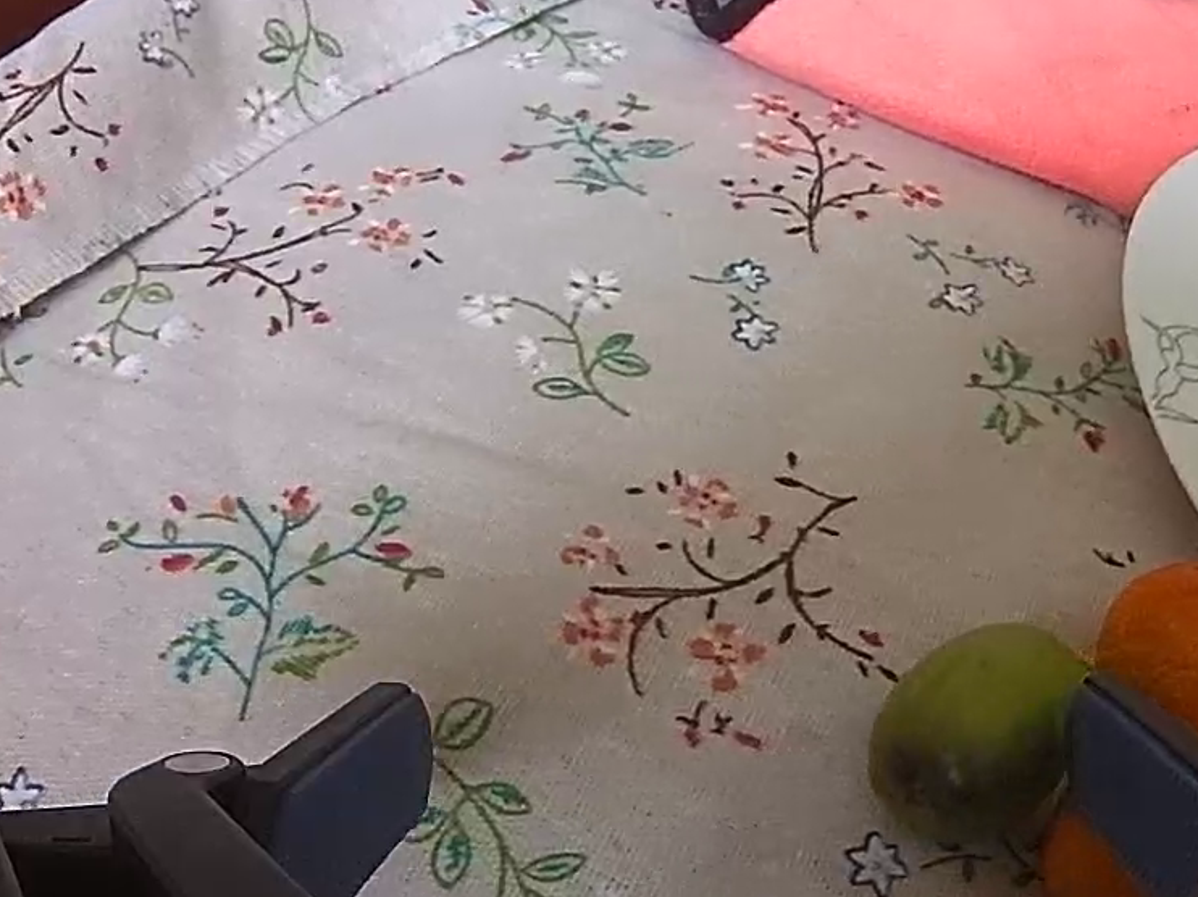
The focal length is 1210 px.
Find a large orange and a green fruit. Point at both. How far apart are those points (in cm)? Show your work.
Large orange: pixel (1189, 636), depth ~ 16.9 cm
Green fruit: pixel (974, 723), depth ~ 15.9 cm
Offset in the image plane ~ 3.6 cm
Depth offset = 16.9 - 15.9 = 1.0 cm
Distance = sqrt(offset in the image plane**2 + depth offset**2) = sqrt(3.6**2 + 1.0**2) = 3.7 cm
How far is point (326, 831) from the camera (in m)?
0.109
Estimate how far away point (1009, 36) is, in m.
0.288
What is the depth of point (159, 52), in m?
0.232
